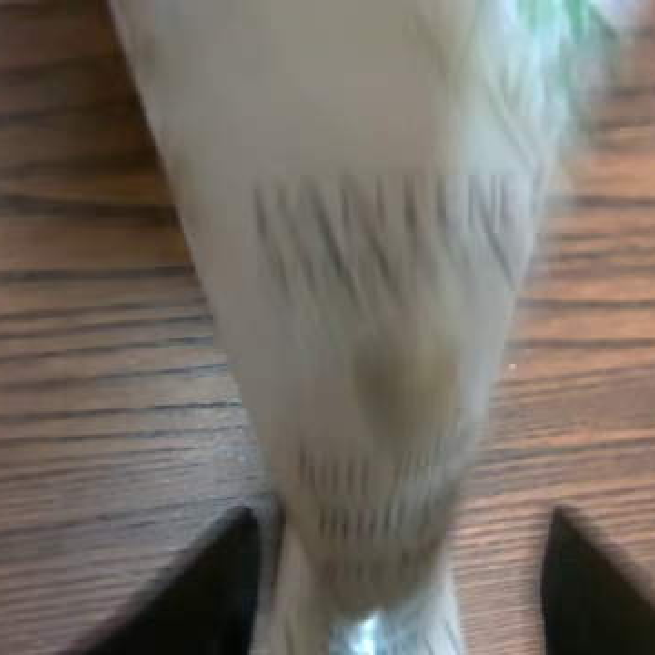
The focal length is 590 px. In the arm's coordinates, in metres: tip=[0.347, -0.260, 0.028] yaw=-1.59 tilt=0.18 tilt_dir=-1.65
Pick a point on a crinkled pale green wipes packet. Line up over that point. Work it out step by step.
Crinkled pale green wipes packet: at (361, 119)
Where the gripper would land: (370, 476)
Error right in the picture ≈ 0.001 m
Error up in the picture ≈ 0.062 m
Picture right, in the arm's axes = (cos(yaw), sin(yaw)) = (cos(-1.59), sin(-1.59)) = (-0.019, -1.000)
Picture up, in the arm's axes = (-sin(yaw), cos(yaw)) = (1.000, -0.019)
Move = error right × picture right + error up × picture up = 0.001 × (-0.019, -1.000) + 0.062 × (1.000, -0.019) = (0.062, -0.002) m
Goal = tip + move = (0.347, -0.260) + (0.062, -0.002) = (0.409, -0.262) m
Distance to move = √(0.062² + (-0.002)²) = 0.062 m
Lined up to begin with (within 0.02 m)? 0.062 ≥ 0.02, so no
